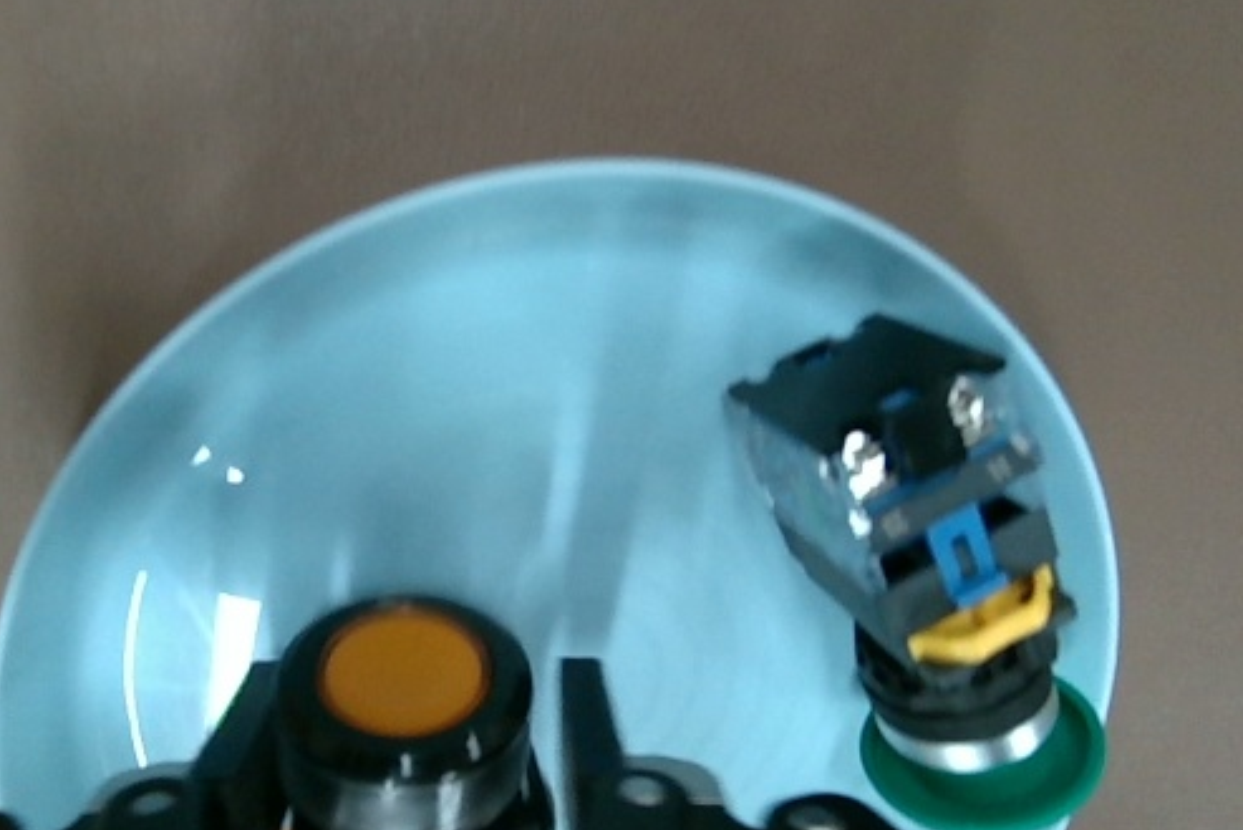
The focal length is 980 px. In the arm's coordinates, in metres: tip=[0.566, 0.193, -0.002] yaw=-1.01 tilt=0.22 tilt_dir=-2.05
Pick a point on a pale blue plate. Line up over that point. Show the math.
Pale blue plate: pixel (434, 362)
Going straight down, the gripper lands at: (428, 713)
Error right in the image ≈ 0.004 m
Error up in the image ≈ 0.060 m
Image right, in the arm's axes = (cos(yaw), sin(yaw)) = (cos(-1.01), sin(-1.01)) = (0.532, -0.847)
Image up, in the arm's axes = (-sin(yaw), cos(yaw)) = (0.847, 0.532)
Move = error right × image right + error up × image up = 0.004 × (0.532, -0.847) + 0.060 × (0.847, 0.532) = (0.053, 0.029) m
New position = tip + move = (0.566, 0.193) + (0.053, 0.029) = (0.619, 0.222) m
Distance to move = √(0.053² + 0.029²) = 0.060 m
Lined up before moving (within 0.02 m)? 0.060 ≥ 0.02, so no
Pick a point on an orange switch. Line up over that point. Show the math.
Orange switch: pixel (402, 682)
Going straight down, the gripper lands at: (428, 713)
Error right in the image ≈ -0.003 m
Error up in the image ≈ 0.025 m
Image right, in the arm's axes = (cos(yaw), sin(yaw)) = (cos(-1.01), sin(-1.01)) = (0.532, -0.847)
Image up, in the arm's axes = (-sin(yaw), cos(yaw)) = (0.847, 0.532)
Move = error right × image right + error up × image up = -0.003 × (0.532, -0.847) + 0.025 × (0.847, 0.532) = (0.020, 0.016) m
New position = tip + move = (0.566, 0.193) + (0.020, 0.016) = (0.586, 0.209) m
Distance to move = √(0.020² + 0.016²) = 0.026 m
Lined up before moving (within 0.02 m)? 0.026 ≥ 0.02, so no
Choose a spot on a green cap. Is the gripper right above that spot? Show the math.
Green cap: pixel (1040, 780)
Going straight down, the gripper lands at: (428, 713)
Error right in the image ≈ 0.094 m
Error up in the image ≈ -0.005 m
Image right, in the arm's axes = (cos(yaw), sin(yaw)) = (cos(-1.01), sin(-1.01)) = (0.532, -0.847)
Image up, in the arm's axes = (-sin(yaw), cos(yaw)) = (0.847, 0.532)
Move = error right × image right + error up × image up = 0.094 × (0.532, -0.847) + (-0.005) × (0.847, 0.532) = (0.046, -0.082) m
New position = tip + move = (0.566, 0.193) + (0.046, -0.082) = (0.612, 0.111) m
Distance to move = √(0.046² + (-0.082)²) = 0.094 m
Lined up (within 0.02 m)? 0.094 ≥ 0.02, so no
